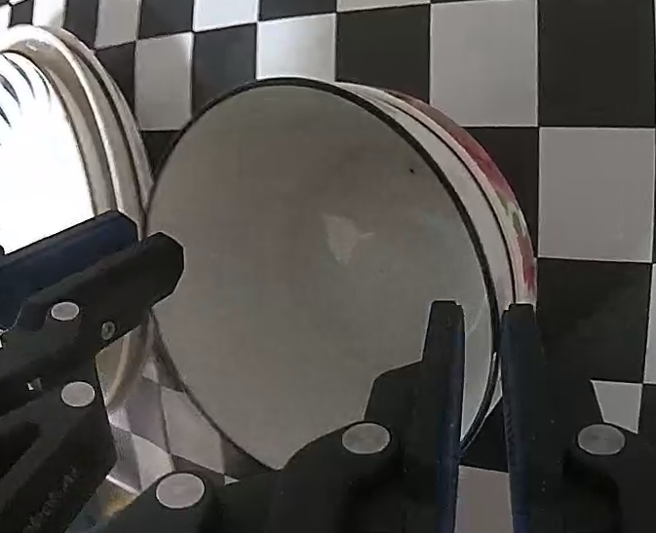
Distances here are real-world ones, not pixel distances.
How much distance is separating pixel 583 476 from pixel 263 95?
0.13 meters

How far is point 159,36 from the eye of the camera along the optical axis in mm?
227

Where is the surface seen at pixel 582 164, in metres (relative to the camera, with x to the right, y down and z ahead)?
(0.068, -0.027, 0.149)

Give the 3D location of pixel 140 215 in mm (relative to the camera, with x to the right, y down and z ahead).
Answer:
(-76, -18, 236)

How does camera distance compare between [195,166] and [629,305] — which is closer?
[629,305]

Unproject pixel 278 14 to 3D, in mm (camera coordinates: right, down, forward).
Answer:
(-20, -84, 194)

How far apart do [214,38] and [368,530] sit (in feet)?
0.61

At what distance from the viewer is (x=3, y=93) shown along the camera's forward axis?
11.07 inches

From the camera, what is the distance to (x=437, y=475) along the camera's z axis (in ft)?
0.25

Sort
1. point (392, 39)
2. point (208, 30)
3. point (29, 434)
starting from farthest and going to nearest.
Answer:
point (208, 30) → point (392, 39) → point (29, 434)

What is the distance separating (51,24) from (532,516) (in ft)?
1.01

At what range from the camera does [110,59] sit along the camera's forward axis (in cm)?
24.6

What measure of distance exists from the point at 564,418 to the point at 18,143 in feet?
1.00

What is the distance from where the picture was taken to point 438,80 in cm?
16.7

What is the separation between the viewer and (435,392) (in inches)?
3.61

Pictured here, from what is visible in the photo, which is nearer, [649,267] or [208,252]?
[649,267]

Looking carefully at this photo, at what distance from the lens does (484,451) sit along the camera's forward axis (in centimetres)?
19.4

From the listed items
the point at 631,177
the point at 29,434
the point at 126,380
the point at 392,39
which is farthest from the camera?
the point at 126,380

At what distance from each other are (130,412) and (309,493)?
23.0cm

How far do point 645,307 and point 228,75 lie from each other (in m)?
0.16

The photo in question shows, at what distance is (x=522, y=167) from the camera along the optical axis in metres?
0.16

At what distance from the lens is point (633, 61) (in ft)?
0.45

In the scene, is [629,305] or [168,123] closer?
[629,305]
